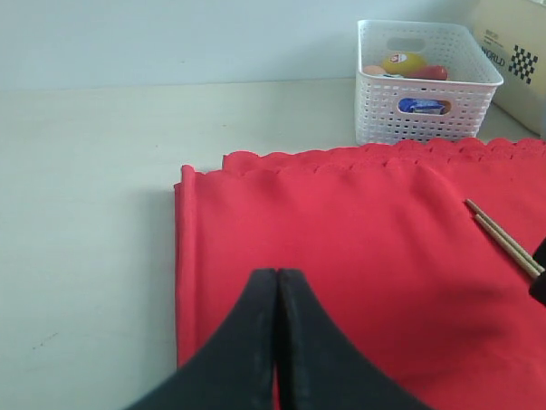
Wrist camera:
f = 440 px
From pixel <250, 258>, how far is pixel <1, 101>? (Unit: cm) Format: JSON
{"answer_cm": 45.0}
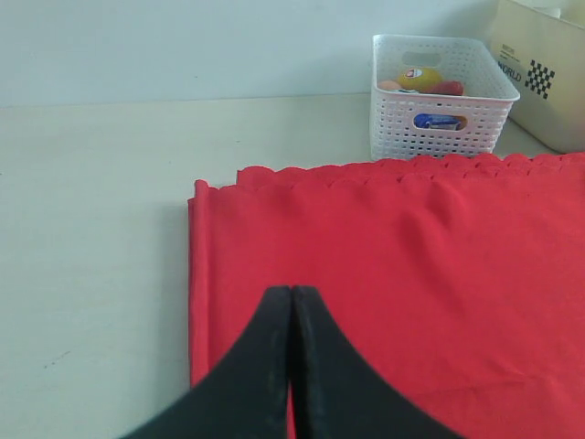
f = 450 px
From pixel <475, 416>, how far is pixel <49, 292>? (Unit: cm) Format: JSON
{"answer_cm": 31.3}
